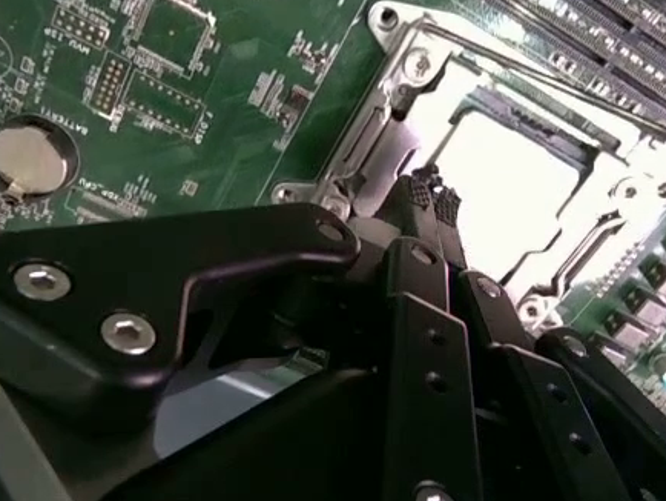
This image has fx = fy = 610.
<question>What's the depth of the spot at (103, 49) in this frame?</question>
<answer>That's 15.8 centimeters.</answer>
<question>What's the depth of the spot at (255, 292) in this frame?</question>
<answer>That's 10.7 centimeters.</answer>
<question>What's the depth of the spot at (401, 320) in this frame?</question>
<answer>That's 9.4 centimeters.</answer>
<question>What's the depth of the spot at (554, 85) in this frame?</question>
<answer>That's 15.6 centimeters.</answer>
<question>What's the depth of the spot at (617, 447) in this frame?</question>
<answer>That's 10.0 centimeters.</answer>
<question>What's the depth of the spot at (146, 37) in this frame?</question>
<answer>That's 15.6 centimeters.</answer>
